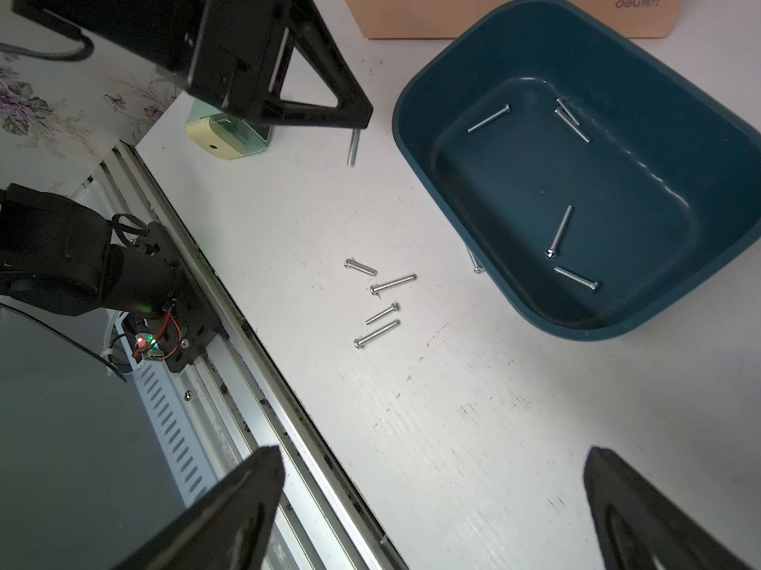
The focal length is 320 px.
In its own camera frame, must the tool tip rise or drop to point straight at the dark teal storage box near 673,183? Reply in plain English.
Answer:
Head up to aim at the dark teal storage box near 673,183.
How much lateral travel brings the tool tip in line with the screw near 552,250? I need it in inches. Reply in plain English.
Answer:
4.0 inches right.
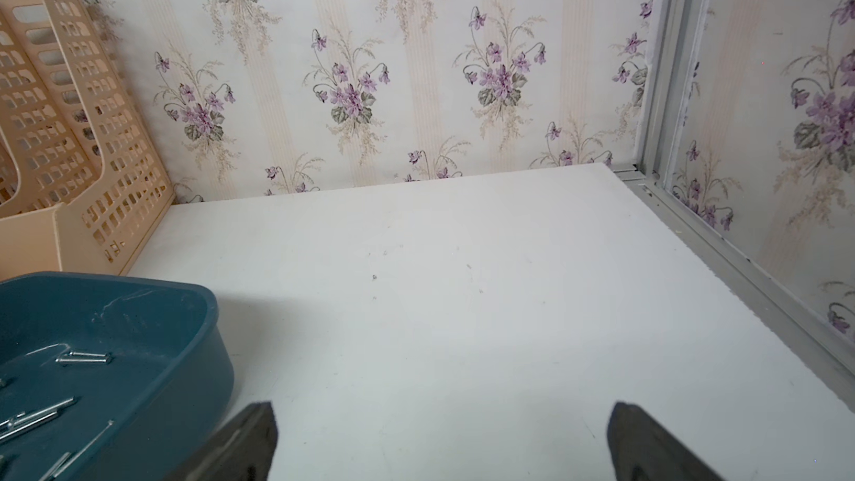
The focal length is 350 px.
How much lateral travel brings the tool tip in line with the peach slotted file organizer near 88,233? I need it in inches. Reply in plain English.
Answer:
13.7 inches left.
